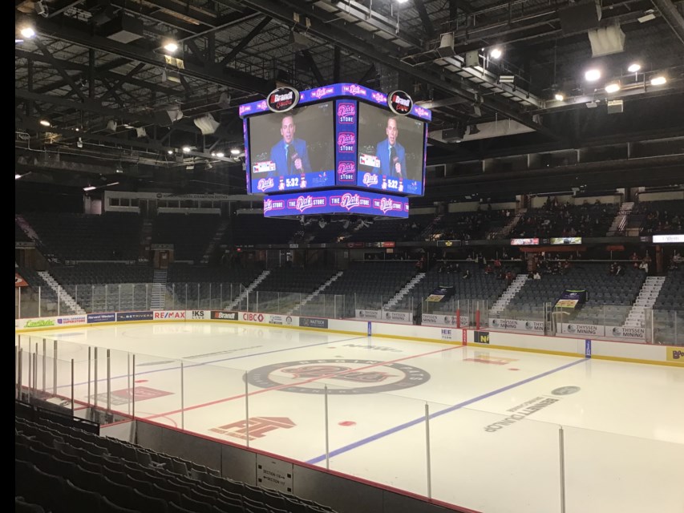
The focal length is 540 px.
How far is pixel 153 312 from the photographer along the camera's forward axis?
94.3 ft

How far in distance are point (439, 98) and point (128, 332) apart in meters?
17.0

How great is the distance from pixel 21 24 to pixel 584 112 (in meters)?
17.5

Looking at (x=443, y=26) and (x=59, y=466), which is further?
(x=443, y=26)

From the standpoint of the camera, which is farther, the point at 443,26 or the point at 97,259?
the point at 97,259

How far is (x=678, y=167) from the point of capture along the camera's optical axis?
19944 millimetres

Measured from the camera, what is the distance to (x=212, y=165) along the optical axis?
25692 mm

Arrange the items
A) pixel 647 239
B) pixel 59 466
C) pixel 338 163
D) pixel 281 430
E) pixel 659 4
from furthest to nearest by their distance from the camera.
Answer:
pixel 647 239, pixel 338 163, pixel 659 4, pixel 281 430, pixel 59 466

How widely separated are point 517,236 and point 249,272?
1713cm

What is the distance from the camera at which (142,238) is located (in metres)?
38.3

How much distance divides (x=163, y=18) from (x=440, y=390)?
10.4 metres

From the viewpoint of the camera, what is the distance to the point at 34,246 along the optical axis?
33.6 meters

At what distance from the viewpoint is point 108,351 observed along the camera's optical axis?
9829mm

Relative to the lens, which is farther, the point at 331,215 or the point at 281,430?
the point at 331,215

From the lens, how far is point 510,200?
32081 millimetres

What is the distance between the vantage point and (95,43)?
37.7 ft

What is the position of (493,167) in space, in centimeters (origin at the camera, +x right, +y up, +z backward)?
(762, 449, -2714)

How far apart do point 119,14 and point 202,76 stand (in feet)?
9.05

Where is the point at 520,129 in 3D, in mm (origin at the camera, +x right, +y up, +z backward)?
(6193, 4400, -18681)

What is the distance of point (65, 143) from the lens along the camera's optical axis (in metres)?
23.6

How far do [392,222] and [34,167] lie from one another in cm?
1950

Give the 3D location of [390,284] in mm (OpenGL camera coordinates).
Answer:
(2544, -1436, -28191)

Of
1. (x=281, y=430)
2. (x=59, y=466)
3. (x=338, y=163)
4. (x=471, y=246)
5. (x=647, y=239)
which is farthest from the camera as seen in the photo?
(x=471, y=246)
